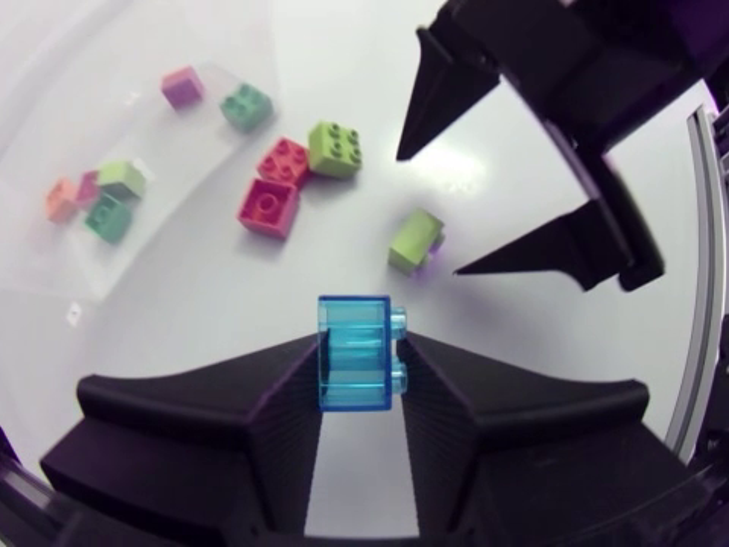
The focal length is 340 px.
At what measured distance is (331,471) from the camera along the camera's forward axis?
192 mm

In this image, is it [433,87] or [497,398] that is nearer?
[497,398]

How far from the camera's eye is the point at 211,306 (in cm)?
21.9

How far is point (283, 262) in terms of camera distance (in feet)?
0.743

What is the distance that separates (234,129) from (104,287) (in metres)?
0.169

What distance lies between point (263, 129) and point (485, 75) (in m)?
0.181

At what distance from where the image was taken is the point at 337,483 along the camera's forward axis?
190 millimetres

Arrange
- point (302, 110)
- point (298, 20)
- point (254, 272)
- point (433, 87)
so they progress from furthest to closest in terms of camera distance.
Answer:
point (298, 20), point (302, 110), point (254, 272), point (433, 87)

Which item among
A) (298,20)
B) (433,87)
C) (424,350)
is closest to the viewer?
(424,350)

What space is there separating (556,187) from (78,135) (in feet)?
1.074

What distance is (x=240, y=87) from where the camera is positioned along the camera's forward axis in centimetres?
21.0

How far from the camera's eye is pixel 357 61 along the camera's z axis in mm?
273

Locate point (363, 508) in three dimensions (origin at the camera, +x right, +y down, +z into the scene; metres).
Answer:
(0.000, 0.152, 0.185)

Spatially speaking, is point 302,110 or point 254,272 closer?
point 254,272

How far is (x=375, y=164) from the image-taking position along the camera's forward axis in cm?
24.4

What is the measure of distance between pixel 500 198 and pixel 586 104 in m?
0.169

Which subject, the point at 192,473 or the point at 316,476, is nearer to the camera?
the point at 192,473

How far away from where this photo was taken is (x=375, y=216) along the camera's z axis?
23.4 cm

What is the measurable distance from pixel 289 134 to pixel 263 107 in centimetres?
3.1

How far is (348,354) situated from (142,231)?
0.227 m

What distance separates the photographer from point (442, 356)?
0.077m

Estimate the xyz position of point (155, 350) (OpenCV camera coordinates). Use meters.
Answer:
(-0.149, 0.058, 0.211)

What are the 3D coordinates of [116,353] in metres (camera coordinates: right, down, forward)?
(-0.190, 0.065, 0.210)
